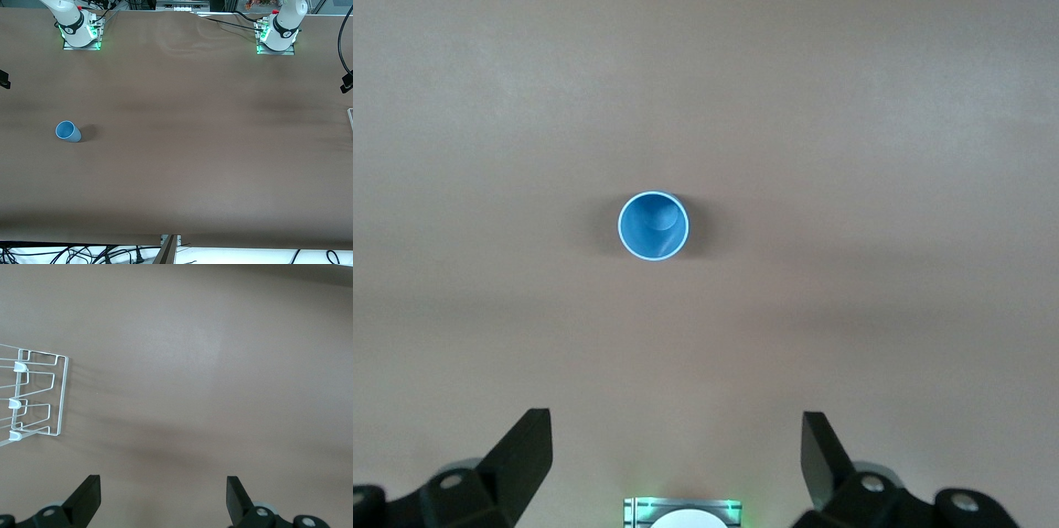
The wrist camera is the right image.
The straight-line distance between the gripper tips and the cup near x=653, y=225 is 43.0 centimetres.
